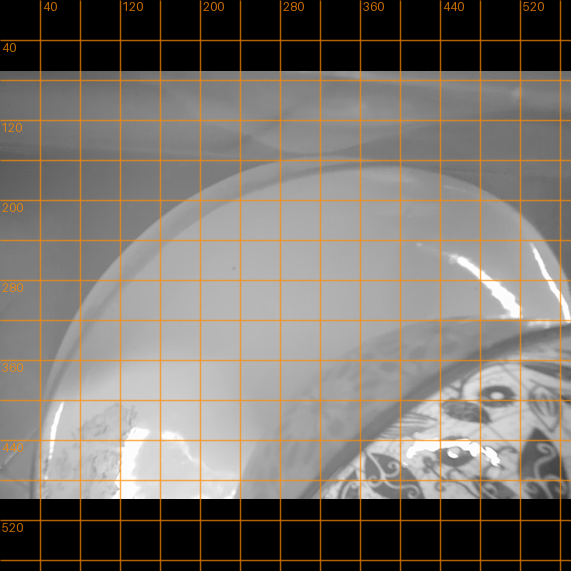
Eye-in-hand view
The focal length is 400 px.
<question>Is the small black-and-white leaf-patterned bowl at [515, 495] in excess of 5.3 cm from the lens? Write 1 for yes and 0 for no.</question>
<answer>1</answer>
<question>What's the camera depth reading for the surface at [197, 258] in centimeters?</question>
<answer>11.1 cm</answer>
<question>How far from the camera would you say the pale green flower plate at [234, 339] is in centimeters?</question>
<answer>12.7 cm</answer>
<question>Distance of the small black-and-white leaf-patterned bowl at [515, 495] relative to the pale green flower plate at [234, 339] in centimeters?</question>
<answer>9.4 cm</answer>
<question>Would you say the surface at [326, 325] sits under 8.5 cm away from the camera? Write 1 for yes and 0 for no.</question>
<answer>0</answer>
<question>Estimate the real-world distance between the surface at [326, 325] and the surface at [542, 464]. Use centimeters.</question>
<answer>7.0 cm</answer>
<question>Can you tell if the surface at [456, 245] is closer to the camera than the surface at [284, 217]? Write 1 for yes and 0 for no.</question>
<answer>0</answer>
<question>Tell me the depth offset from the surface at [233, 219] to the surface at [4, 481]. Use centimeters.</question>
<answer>2.5 cm</answer>
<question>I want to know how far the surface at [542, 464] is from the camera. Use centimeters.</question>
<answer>12.4 cm</answer>
